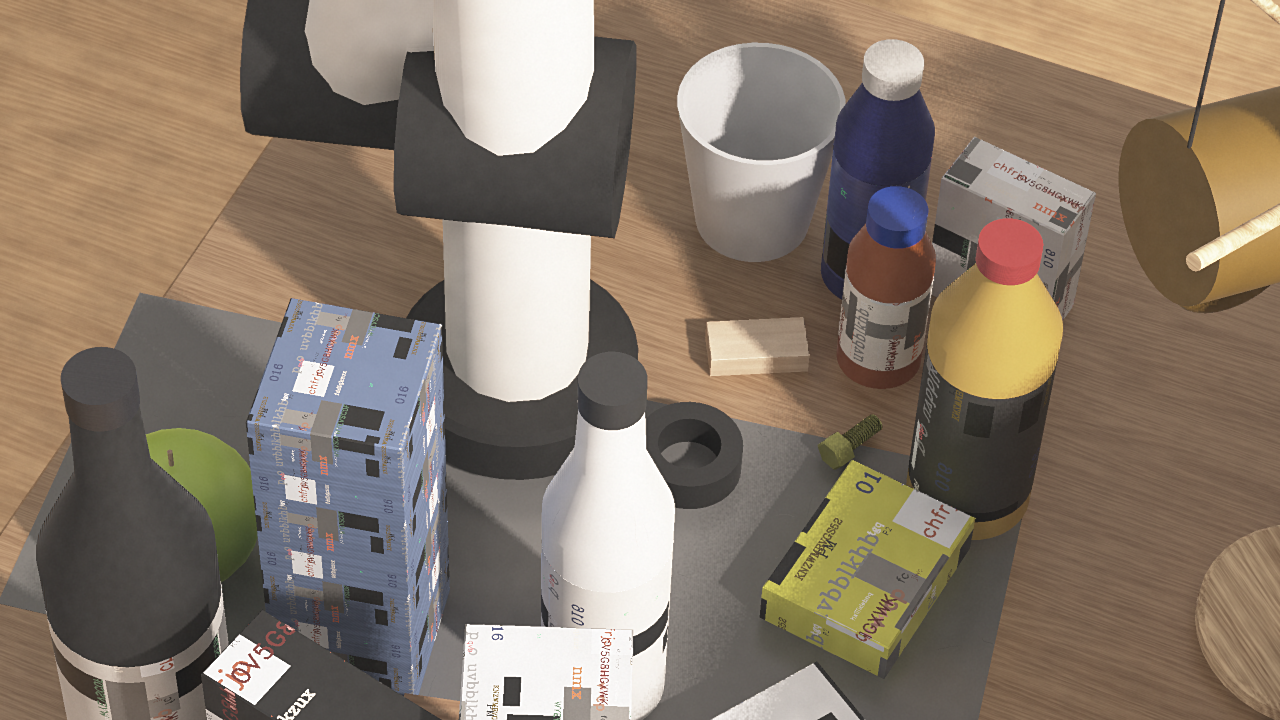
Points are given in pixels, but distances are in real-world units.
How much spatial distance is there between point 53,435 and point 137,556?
1.478 metres

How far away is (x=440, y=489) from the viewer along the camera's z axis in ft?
5.019

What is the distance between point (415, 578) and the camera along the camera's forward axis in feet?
4.933

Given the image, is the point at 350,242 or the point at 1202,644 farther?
the point at 350,242

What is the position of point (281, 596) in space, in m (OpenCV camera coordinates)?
(-0.166, 0.109, 1.514)

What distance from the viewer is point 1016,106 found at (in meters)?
1.833

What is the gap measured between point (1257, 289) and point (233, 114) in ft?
5.508

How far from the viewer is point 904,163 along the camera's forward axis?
1.652m

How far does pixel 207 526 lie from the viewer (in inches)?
54.97

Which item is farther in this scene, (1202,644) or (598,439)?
(1202,644)

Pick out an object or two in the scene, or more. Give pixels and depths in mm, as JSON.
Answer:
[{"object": "bottle", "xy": [126, 562], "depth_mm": 1360}]

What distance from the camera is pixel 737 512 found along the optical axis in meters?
1.648

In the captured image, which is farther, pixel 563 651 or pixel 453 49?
pixel 453 49

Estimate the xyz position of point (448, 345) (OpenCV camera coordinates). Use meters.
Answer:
(-0.097, -0.007, 1.653)

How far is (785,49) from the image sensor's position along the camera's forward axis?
1728mm

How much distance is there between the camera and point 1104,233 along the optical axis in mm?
1774

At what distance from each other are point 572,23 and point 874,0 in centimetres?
176.8

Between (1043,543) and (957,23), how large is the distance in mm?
1574
